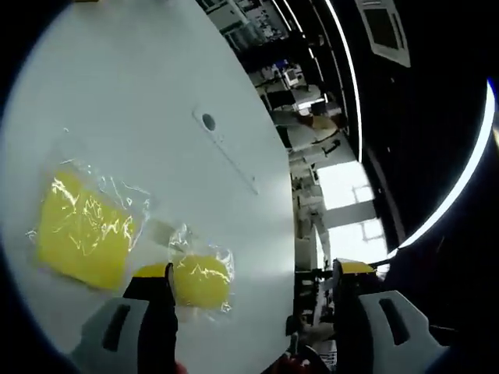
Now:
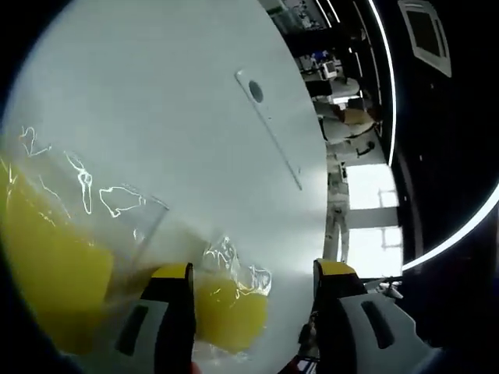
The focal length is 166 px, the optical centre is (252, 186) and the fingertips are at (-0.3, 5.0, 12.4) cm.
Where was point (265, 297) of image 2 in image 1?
[225, 268]
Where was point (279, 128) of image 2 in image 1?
[233, 148]
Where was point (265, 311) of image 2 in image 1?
[228, 282]
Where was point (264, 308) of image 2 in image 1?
[226, 279]
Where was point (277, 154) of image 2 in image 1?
[233, 170]
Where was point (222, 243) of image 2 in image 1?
[183, 228]
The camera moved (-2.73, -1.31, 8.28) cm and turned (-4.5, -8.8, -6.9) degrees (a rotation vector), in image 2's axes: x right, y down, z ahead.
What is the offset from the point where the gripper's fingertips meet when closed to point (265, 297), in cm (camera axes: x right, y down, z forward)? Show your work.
In image 1: (225, 268)
Lens distortion: too large to triangulate
Depth: about 14.7 cm
Right of the camera: about 1.4 cm
Down from the camera: about 11.7 cm
Offset = (right, down, depth) - fingertips = (1.4, 11.7, 14.7) - (-0.3, 5.0, 12.4) = (1.7, 6.7, 2.3) cm
Is that point where the fingertips would close? no
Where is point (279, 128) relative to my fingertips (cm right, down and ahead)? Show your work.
In image 1: (233, 148)
Lens distortion: too large to triangulate
Depth: about 30.6 cm
Right of the camera: about 5.2 cm
Down from the camera: about -11.3 cm
Offset = (right, down, depth) - fingertips = (5.2, -11.3, 30.6) - (-0.3, 5.0, 12.4) = (5.5, -16.3, 18.2) cm
Is that point where the fingertips would close? no
